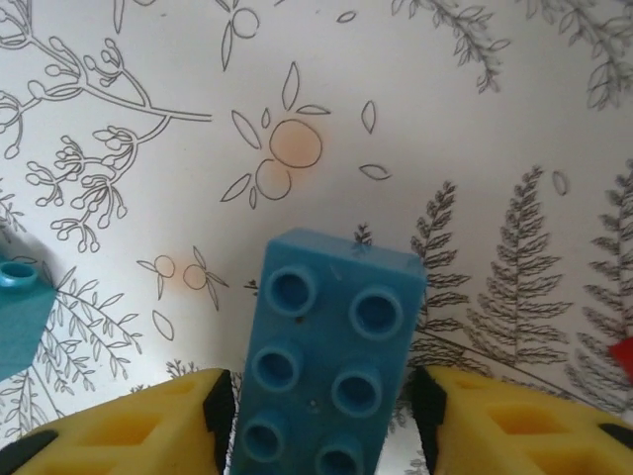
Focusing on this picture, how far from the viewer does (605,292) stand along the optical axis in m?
0.082

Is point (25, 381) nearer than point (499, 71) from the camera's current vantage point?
No

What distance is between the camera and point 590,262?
0.082 metres

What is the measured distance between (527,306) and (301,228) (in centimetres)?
5.4

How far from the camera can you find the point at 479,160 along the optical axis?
83 millimetres

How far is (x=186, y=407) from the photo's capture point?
70 millimetres

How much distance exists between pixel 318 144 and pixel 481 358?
0.062 m

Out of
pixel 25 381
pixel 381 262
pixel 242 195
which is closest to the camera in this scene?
pixel 381 262

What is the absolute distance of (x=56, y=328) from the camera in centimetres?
11.4

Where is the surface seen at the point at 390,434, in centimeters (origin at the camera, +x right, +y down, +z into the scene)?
(1.8, 5.0, 9.7)

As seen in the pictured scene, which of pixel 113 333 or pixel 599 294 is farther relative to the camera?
pixel 113 333

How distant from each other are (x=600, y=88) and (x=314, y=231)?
0.218 ft

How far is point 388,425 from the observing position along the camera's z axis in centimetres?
7.6

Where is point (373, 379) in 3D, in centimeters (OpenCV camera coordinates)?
(1.0, 2.6, 7.1)

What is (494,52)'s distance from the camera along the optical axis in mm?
80

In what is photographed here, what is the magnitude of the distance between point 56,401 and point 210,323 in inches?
2.39

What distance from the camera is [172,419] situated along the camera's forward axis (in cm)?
6.7
